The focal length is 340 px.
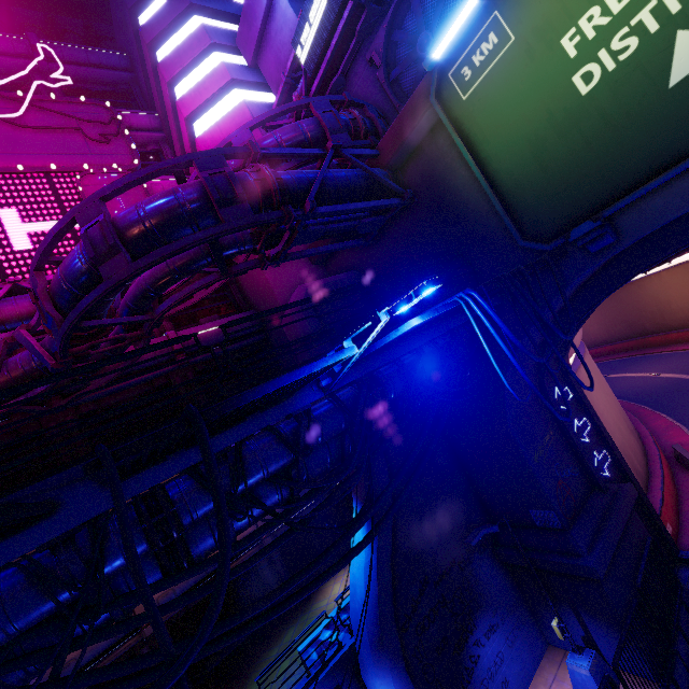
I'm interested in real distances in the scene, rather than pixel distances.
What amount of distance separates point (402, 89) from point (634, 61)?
29.2ft

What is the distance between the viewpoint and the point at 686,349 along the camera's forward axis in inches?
1305

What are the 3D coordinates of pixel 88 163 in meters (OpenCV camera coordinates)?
(-12.70, -9.01, 17.11)

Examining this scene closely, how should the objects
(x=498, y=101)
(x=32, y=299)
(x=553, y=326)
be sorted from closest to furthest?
(x=553, y=326)
(x=498, y=101)
(x=32, y=299)

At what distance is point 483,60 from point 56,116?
66.7 feet

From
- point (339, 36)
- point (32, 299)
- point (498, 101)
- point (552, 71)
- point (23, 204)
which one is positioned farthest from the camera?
point (23, 204)

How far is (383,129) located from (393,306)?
1142 cm

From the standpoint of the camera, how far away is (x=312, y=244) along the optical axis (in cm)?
1589

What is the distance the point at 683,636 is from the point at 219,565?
49.4ft

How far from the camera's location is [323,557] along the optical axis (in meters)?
6.90

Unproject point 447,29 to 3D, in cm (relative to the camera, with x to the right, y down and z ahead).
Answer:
(238, -730, 799)

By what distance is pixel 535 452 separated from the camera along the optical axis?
39.0ft

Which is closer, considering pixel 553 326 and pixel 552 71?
pixel 553 326

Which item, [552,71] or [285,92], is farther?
[285,92]

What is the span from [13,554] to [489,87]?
11976mm

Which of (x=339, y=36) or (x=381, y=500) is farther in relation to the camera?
(x=339, y=36)

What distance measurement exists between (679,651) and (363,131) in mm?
18866

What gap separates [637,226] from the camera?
300 inches

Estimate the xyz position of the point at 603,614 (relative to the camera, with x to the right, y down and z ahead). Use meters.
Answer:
(8.14, 8.48, 10.84)

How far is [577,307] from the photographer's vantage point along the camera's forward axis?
11281 mm

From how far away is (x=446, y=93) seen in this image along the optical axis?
29.8 ft

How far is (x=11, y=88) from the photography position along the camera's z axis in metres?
18.6

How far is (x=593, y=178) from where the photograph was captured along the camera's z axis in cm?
739
